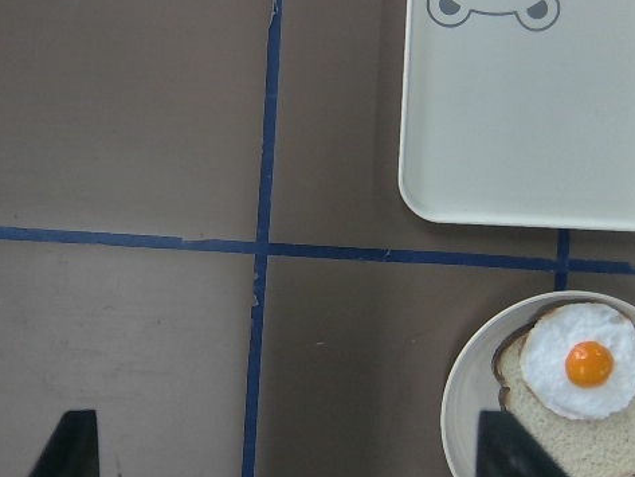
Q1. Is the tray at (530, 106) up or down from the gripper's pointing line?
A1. up

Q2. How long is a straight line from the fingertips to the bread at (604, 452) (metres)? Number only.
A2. 0.441

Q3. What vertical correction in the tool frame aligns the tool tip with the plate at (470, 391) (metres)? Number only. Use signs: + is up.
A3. -0.128

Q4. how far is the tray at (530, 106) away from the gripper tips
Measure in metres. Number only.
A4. 0.423

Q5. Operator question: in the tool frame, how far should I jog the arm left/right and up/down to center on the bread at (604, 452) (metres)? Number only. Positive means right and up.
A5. [0.274, -0.169]

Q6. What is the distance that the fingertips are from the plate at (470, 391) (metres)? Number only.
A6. 0.388

